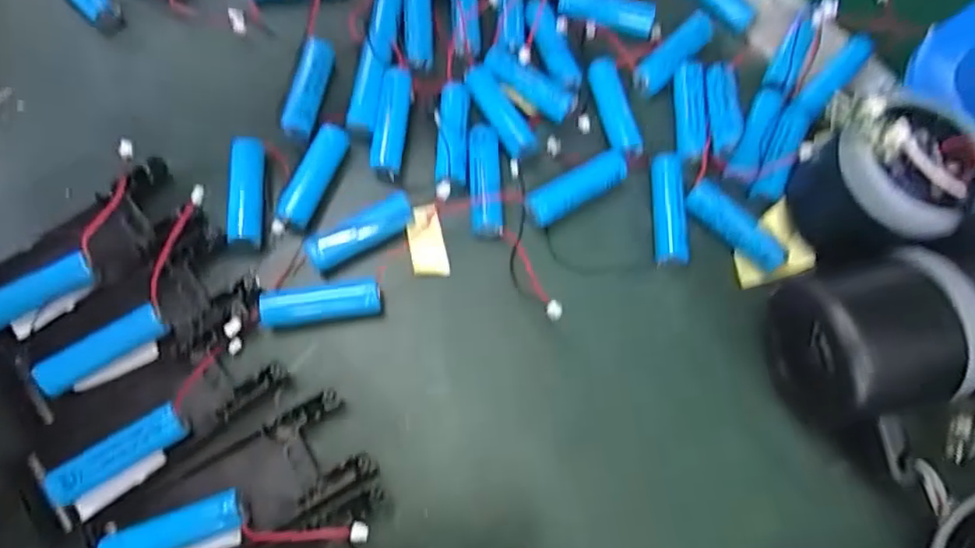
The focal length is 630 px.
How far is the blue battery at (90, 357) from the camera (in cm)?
25.4
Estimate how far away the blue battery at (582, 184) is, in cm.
28.7
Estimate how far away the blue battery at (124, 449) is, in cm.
24.0
